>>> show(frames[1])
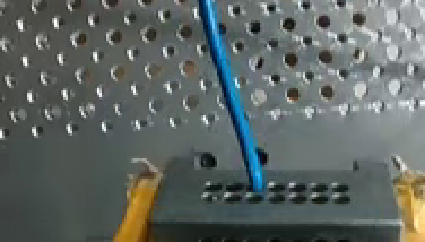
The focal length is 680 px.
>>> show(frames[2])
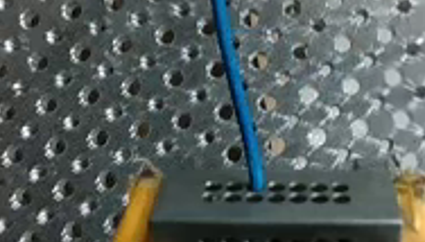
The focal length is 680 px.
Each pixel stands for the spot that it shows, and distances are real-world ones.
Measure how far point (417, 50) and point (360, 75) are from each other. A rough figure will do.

~29 millimeters

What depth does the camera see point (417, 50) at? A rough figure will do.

~313 millimeters

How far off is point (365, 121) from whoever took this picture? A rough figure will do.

~313 millimeters

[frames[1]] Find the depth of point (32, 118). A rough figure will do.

~427 millimeters

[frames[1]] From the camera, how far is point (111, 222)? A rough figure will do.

~430 millimeters

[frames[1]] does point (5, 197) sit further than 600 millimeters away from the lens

no

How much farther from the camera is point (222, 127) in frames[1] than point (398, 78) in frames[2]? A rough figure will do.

104 millimeters

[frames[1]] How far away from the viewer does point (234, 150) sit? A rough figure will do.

~417 millimeters

